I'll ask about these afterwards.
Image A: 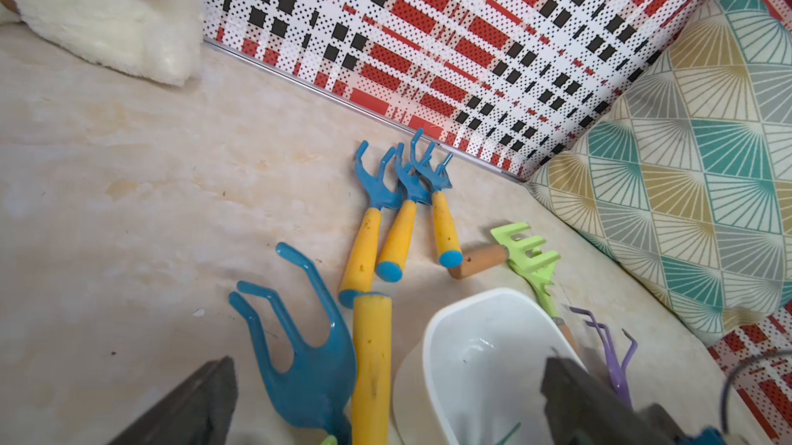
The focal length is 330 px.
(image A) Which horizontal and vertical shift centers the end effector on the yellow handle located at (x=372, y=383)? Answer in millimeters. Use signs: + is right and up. [-8, -89]
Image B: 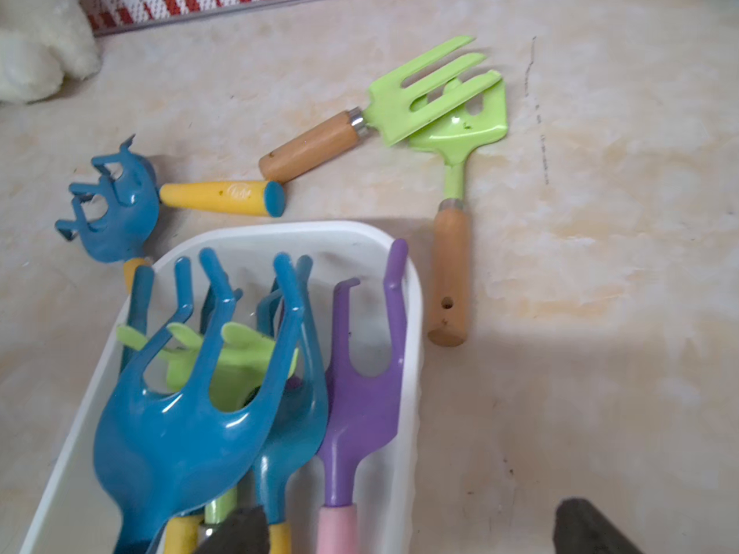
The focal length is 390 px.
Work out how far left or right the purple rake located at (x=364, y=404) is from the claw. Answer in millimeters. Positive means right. -21
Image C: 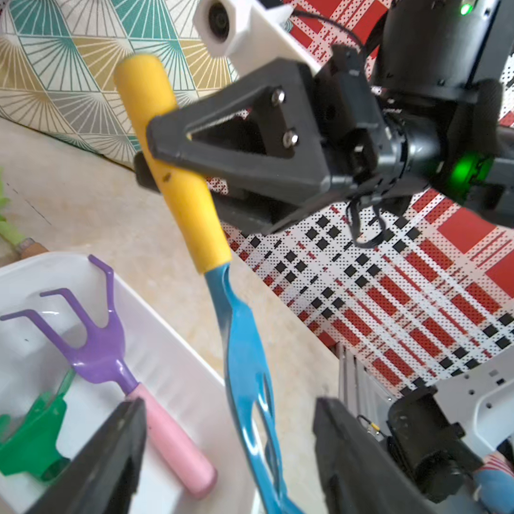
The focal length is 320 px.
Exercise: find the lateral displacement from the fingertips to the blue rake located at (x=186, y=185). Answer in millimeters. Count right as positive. -18
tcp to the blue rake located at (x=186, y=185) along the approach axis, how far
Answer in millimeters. 74
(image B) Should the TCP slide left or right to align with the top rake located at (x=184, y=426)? left
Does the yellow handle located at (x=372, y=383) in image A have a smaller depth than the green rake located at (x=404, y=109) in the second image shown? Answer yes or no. Yes
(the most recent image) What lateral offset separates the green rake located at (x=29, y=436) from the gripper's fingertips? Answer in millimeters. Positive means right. -132
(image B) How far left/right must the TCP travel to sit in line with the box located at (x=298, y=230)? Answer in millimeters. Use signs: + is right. -59
